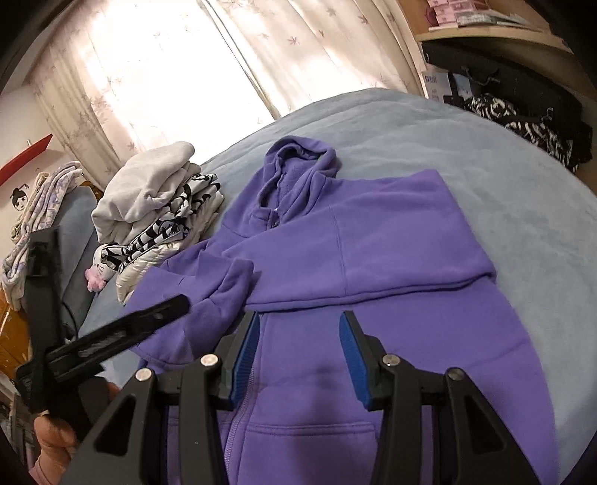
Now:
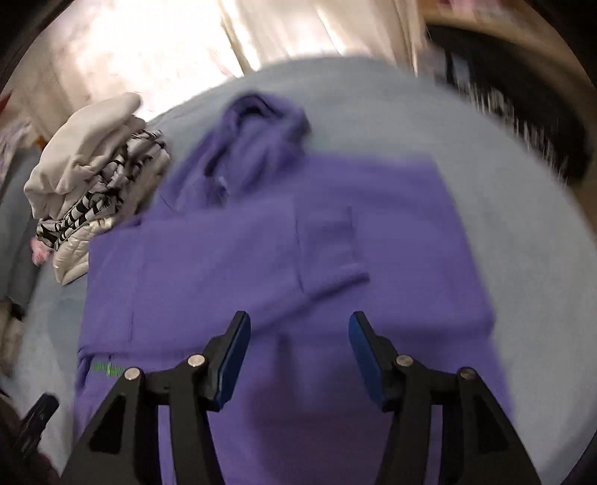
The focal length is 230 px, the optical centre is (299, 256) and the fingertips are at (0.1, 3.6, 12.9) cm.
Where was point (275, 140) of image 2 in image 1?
[314, 175]
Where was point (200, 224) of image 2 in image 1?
[260, 242]
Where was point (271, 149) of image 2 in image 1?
[312, 182]
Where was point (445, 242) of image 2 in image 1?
[450, 227]
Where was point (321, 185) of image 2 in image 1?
[353, 203]
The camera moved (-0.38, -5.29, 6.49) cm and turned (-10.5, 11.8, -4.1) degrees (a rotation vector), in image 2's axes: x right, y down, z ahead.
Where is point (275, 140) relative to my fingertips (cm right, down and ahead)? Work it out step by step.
In image 1: (314, 175)
Lens distortion: too large to triangulate
Depth ≈ 28.5 cm
Right of the camera ≈ -3.3 cm
Down from the camera ≈ -16.1 cm
Offset = (right, down, depth) - fingertips = (-3.3, -16.1, 28.5) - (0.1, 3.6, 12.9) = (-3.4, -19.7, 15.6) cm
Between the fingers? no
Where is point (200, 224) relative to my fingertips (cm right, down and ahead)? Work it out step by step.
In image 1: (260, 242)
Lens distortion: small
Without the rotation = (260, 242) rotated by (10.5, -11.8, 4.1) degrees = (209, 192)
Disparity in y = 192 - 224 = -32 px
Pixels from centre = 192 - 256 = -64 px
Depth = (focal length * move down - pixels from centre * move ahead) / disparity = (230 * (-5.29) - (-64) * 6.49) / (-32) = (-1216.7 - (-415.36)) / (-32) = -801.34 / (-32) = 25.0 cm
Right of the camera ≈ -11.6 cm
Down from the camera ≈ -3.9 cm
Offset = (right, down, depth) - fingertips = (-11.6, -3.9, 25.0) - (0.1, 3.6, 12.9) = (-11.7, -7.5, 12.1) cm
Between the fingers? no
